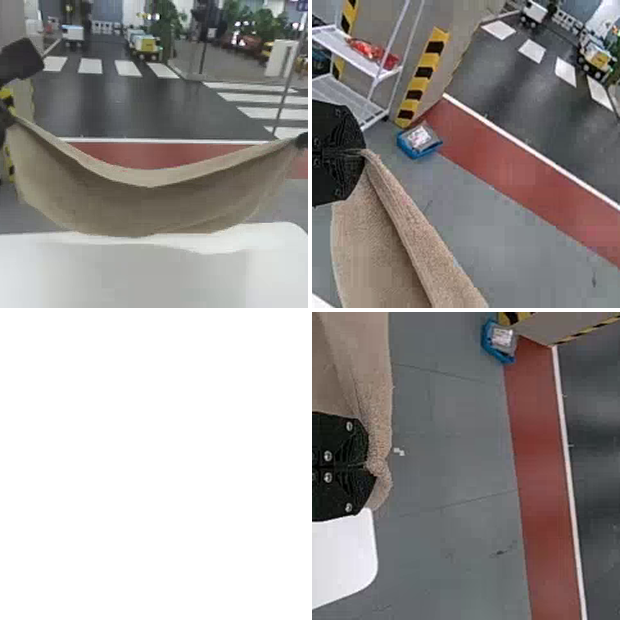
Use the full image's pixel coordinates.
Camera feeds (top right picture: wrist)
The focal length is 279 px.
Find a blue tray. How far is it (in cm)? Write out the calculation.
Position in the image: (419, 150)
Endpoints: (409, 129), (428, 153)
Size in the image = sqrt((428 - 409)^2 + (153 - 129)^2) = 31 px
True size ≈ 22.3 cm
Distance = focal length * true size / size in the image = 279 * 22.3 / 31 = 200.7 cm
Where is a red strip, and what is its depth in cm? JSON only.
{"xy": [552, 198], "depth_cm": 243.8}
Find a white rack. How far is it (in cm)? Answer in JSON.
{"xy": [337, 43], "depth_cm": 172.6}
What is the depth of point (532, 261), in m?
1.787
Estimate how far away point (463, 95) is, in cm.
317.5
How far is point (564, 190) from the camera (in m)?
2.627
